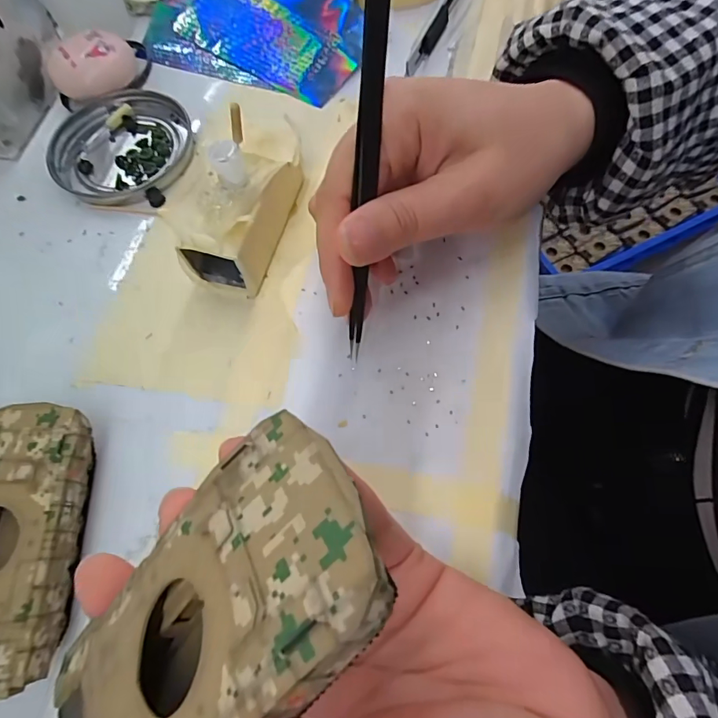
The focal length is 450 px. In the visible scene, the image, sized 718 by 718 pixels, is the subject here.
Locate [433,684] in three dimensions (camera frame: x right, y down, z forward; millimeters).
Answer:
(21, 93, 127)

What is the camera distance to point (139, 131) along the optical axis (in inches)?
10.64

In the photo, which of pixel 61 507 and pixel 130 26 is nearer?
pixel 61 507

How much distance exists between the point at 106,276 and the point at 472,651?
0.230 metres

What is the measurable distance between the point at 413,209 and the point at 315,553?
12.4 cm

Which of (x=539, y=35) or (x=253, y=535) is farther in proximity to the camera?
(x=539, y=35)

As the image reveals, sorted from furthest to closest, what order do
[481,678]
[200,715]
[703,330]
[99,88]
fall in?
[99,88], [703,330], [481,678], [200,715]

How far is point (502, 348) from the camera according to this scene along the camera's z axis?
7.98 inches

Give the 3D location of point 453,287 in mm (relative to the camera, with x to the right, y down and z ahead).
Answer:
(45, -34, 213)

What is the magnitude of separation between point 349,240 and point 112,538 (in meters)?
0.151

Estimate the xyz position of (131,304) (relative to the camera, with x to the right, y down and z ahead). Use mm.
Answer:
(-112, -27, 224)

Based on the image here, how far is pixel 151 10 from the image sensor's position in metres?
0.312

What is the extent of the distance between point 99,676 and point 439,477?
4.79 inches

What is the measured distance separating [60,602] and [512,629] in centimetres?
15.4

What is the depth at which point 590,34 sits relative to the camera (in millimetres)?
181

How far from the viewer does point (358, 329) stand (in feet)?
0.634

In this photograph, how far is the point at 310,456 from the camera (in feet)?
0.297

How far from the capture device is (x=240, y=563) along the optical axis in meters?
0.087

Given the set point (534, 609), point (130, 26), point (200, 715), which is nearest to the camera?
point (200, 715)

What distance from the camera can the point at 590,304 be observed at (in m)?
0.372

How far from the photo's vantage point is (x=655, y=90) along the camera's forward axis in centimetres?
17.7

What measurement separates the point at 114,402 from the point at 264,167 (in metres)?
0.126

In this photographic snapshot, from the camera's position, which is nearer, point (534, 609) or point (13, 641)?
point (13, 641)
